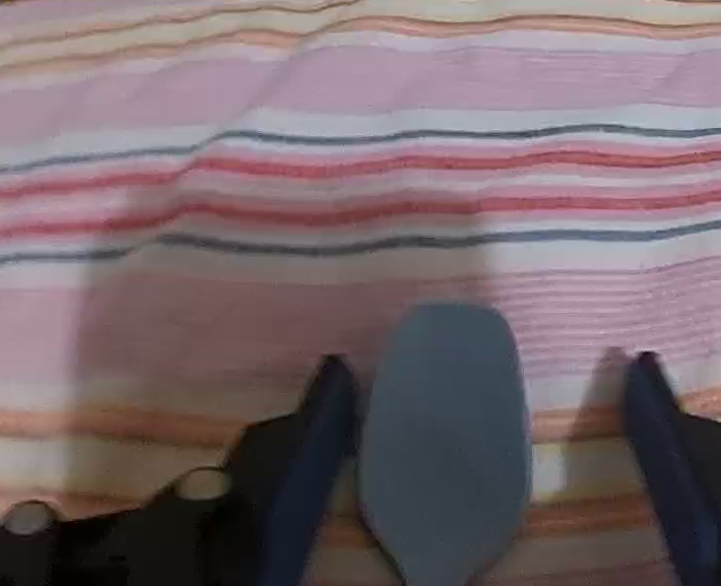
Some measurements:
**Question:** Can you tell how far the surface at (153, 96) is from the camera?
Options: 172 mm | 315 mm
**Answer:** 172 mm

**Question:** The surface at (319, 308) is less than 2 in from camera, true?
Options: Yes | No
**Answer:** No

